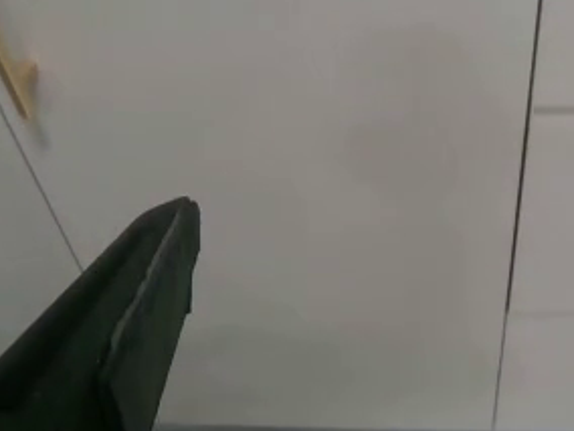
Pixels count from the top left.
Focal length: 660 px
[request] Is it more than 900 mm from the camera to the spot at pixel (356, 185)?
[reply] Nope.
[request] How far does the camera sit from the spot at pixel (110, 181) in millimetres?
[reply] 550
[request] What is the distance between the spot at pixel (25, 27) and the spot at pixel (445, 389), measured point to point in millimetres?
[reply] 495
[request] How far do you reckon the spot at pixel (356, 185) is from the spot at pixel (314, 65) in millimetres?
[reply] 105
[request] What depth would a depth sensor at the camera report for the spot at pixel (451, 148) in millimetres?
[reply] 465
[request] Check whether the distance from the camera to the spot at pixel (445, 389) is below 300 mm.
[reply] Nope.
